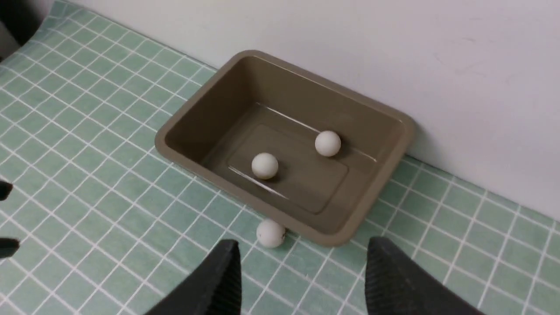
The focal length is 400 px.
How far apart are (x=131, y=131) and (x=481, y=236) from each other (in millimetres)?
565

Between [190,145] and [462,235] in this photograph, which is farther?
[190,145]

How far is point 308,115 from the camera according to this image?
25.24 inches

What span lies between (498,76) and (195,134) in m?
0.404

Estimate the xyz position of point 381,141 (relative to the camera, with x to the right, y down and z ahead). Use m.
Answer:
(0.138, -0.035, 0.587)

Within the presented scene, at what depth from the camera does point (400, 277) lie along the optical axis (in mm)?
90

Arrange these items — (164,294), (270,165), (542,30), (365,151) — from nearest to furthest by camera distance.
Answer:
(542,30) → (164,294) → (270,165) → (365,151)

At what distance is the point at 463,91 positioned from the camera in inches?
18.50

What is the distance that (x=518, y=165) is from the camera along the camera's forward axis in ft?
1.683

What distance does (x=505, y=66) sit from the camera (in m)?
0.413

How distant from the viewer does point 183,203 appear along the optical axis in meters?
0.593

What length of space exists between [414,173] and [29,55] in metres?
0.759

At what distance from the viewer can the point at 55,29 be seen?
823 mm

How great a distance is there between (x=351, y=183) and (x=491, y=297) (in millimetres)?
232

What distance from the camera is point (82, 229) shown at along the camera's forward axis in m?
0.578

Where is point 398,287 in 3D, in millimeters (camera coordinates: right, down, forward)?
(24, 27, 88)

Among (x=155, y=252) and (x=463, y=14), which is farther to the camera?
(x=155, y=252)

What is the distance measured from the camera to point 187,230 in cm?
57.0

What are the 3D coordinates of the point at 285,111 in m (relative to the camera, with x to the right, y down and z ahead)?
(-0.006, -0.090, 0.665)

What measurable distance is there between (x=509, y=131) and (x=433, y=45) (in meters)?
0.144

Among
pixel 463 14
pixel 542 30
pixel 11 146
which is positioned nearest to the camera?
pixel 542 30

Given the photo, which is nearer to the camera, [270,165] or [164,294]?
[164,294]

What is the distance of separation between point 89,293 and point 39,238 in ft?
0.406
